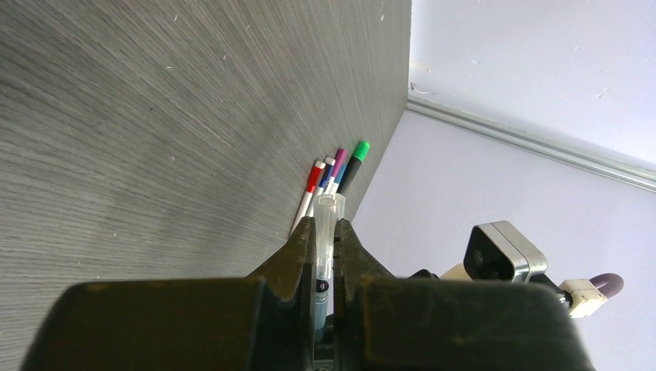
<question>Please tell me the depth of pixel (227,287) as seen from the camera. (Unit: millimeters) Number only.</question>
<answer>34</answer>
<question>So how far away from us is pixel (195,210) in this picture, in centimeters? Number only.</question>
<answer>24.0</answer>
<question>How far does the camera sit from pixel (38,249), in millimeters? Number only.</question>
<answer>150</answer>
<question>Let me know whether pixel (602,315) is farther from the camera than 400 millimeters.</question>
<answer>Yep</answer>
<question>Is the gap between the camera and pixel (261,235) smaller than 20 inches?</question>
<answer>Yep</answer>
